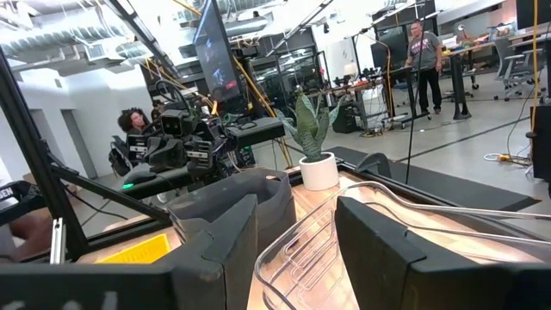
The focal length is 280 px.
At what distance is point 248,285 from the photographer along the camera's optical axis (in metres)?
0.087

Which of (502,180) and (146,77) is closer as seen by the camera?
(502,180)

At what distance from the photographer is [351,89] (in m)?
4.323

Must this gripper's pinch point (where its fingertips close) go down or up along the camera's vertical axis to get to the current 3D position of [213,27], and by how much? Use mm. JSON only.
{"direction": "up", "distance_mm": 552}

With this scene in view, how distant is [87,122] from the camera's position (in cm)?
484.3

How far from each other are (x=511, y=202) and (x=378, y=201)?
1.791 metres

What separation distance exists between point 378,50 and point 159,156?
167.76 inches

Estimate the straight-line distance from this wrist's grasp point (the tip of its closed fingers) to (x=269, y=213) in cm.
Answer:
34.3

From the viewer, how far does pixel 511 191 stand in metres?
1.900

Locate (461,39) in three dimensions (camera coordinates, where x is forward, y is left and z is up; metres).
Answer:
(4.546, -3.092, 1.930)

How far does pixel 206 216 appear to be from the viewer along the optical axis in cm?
51.5

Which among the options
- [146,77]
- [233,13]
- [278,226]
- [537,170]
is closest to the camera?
[278,226]

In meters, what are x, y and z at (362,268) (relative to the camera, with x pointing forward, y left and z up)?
(0.083, -0.027, -0.033)

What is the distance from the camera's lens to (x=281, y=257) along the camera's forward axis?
0.457m

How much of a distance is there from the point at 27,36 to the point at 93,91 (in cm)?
132.3

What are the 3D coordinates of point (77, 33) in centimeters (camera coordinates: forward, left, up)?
(366.8, 260.5, 163.8)

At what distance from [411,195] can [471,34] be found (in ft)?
18.186

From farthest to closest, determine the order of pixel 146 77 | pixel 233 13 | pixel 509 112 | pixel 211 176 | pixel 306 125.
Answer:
pixel 146 77
pixel 233 13
pixel 509 112
pixel 211 176
pixel 306 125

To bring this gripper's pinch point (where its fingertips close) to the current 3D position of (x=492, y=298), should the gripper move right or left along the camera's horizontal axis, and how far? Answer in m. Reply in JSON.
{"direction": "right", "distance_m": 0.022}

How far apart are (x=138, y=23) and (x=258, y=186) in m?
3.045

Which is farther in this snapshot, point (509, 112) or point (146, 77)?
point (146, 77)

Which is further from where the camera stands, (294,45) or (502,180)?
(294,45)

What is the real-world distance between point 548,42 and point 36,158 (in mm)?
2780

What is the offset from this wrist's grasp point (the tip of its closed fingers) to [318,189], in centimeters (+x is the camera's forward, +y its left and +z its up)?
(59.7, -10.1, -6.6)

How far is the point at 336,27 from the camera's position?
5051 mm

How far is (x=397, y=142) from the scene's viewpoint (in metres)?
3.601

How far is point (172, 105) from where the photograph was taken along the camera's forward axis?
2.138ft
